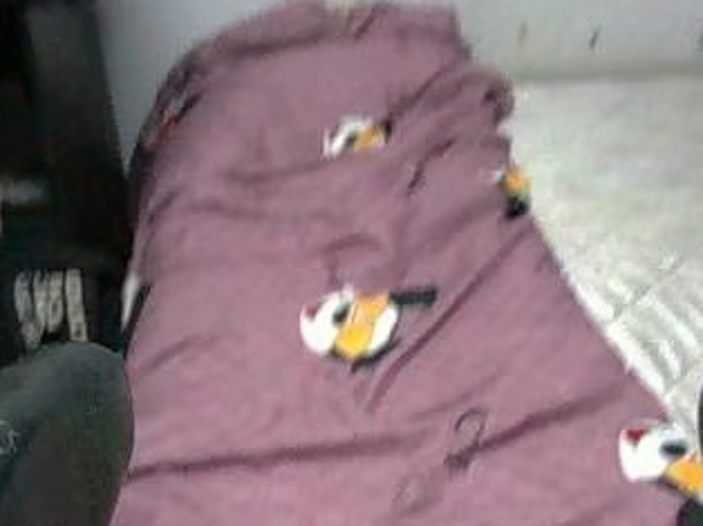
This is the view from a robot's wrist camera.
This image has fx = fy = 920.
In this picture, how far from the camera is pixel (x=314, y=108)? Don't use digits. Answer: One thousand two hundred twenty millimetres
From this vantage point, how far off is pixel (x=319, y=303)? Don't use digits. Answer: Eight hundred fifty-two millimetres
Tell me how far it is between pixel (x=643, y=392) and pixel (x=319, y=303). Don't use digits. Answer: Three hundred four millimetres
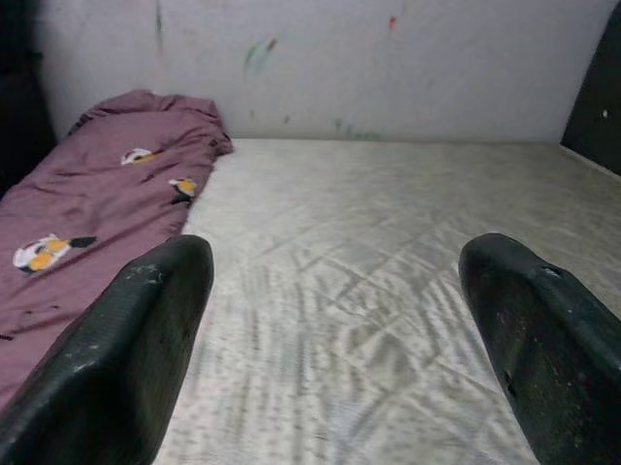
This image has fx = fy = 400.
In this picture, how far from the camera is pixel (x=539, y=182)? Don't use digits. Answer: One thousand one hundred twenty-seven millimetres
From this vantage point, how far off is pixel (x=153, y=49)? Don't use digits. Answer: One thousand one hundred ninety-five millimetres
Tell me how far it is between pixel (x=282, y=282) and pixel (x=539, y=182). Don't use digits. Answer: Eight hundred fifty-nine millimetres
